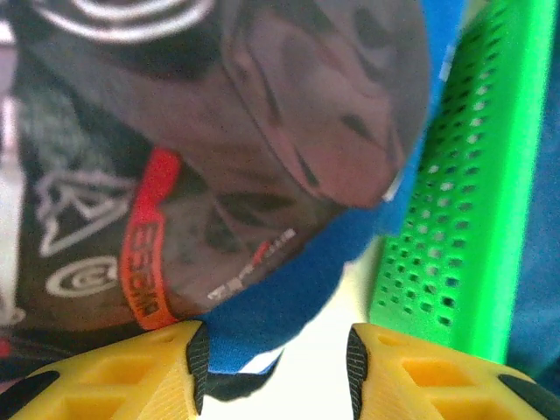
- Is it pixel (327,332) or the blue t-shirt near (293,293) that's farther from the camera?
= pixel (327,332)
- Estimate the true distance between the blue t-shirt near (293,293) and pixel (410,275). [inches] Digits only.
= 3.2
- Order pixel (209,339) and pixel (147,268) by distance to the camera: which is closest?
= pixel (147,268)
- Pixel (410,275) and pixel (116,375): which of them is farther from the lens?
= pixel (410,275)
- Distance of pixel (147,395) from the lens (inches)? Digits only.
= 2.3
